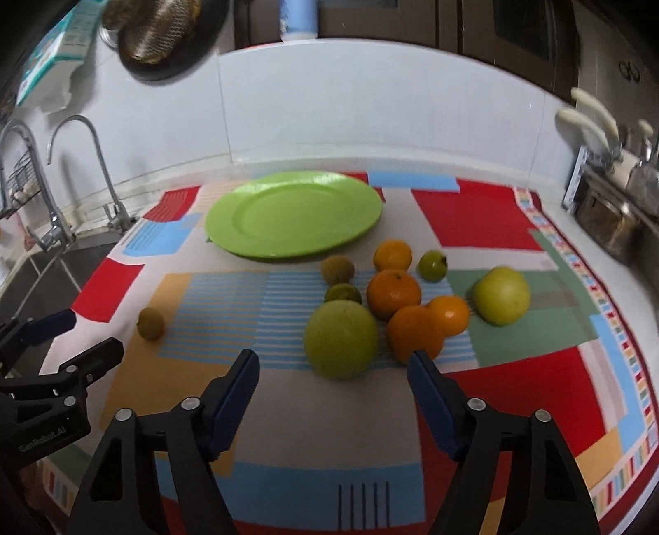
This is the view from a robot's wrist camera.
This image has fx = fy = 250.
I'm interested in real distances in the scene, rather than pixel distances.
Euclidean distance the spot at (481, 182) to the spot at (317, 141): 296 millimeters
the spot at (358, 92) depth estimate: 309 millimeters
the spot at (317, 141) range from camera: 368 millimeters
larger camera distance the spot at (145, 160) or the spot at (548, 286): the spot at (145, 160)
the spot at (448, 300) depth from viewpoint: 171 millimeters
depth reading for the spot at (481, 182): 374 millimeters
depth to the spot at (501, 226): 300 millimeters
